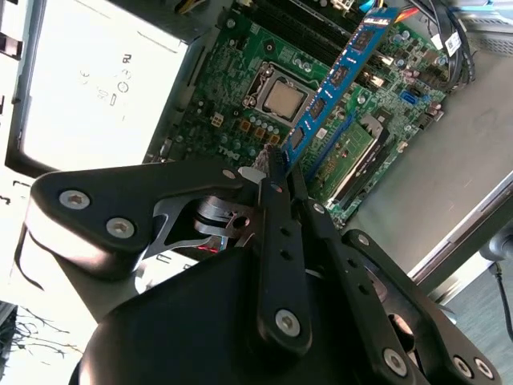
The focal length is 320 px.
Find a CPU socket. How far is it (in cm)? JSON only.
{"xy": [276, 94], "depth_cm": 33.2}
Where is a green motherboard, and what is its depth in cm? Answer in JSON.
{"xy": [227, 124], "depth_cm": 35.2}
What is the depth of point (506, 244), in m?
0.466
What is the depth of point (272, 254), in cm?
8.4
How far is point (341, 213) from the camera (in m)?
0.415
